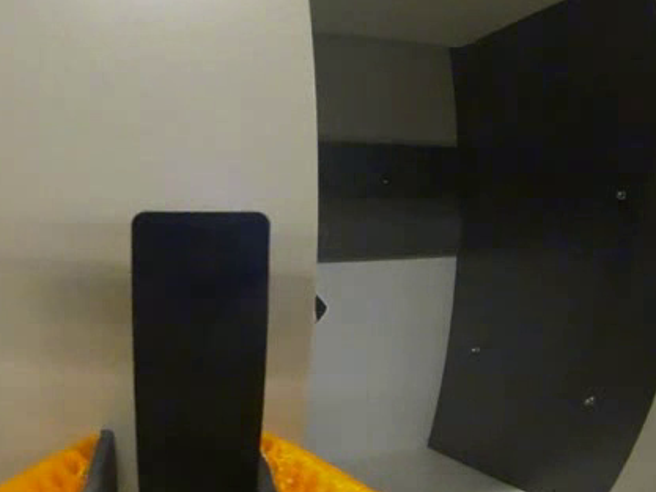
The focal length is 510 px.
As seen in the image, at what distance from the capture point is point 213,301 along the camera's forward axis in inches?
4.27

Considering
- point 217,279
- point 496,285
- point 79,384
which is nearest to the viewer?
point 217,279

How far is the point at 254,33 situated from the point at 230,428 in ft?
0.415

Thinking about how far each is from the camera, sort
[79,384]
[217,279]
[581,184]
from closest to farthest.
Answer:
[217,279]
[79,384]
[581,184]

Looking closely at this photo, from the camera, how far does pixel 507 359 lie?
0.426 meters

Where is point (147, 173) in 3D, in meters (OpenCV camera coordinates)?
(-0.050, -0.023, 0.133)

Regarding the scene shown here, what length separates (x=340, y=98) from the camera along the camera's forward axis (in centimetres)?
44.2

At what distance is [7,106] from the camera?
116 mm

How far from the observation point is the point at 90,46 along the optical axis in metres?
0.123

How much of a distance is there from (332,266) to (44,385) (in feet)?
1.131

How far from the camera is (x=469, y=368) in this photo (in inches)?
18.97

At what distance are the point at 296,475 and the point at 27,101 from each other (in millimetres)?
137

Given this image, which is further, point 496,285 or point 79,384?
point 496,285

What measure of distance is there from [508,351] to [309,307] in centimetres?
33.0

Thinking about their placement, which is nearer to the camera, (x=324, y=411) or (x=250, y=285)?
(x=250, y=285)

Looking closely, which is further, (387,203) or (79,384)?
(387,203)

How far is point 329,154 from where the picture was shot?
0.445 meters

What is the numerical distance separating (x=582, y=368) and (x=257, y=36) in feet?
1.100

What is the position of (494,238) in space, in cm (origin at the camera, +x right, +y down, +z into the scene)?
(15.5, -0.6, 44.9)

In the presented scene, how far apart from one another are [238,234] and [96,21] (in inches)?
3.42

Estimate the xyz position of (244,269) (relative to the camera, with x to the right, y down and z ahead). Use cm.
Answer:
(-1.8, 0.6, 11.0)

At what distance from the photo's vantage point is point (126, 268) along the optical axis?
0.134 metres

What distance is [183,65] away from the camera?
0.134 m
